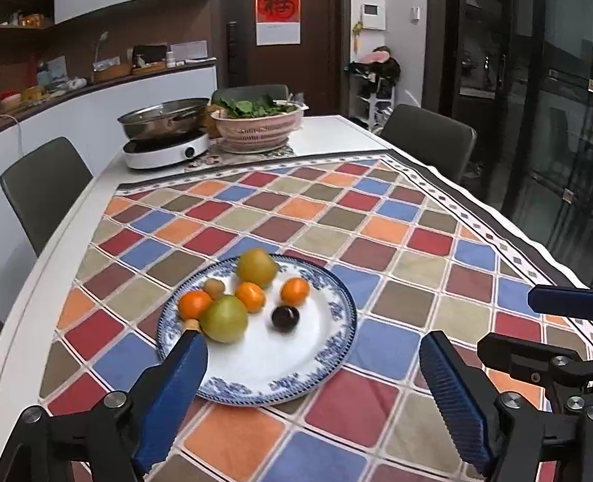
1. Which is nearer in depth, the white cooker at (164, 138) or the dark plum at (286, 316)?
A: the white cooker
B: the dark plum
B
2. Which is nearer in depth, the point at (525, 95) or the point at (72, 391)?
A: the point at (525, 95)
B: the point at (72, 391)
B
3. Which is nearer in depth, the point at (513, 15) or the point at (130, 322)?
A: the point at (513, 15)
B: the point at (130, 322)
B
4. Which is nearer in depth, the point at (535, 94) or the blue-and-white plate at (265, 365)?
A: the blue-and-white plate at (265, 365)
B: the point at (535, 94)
A
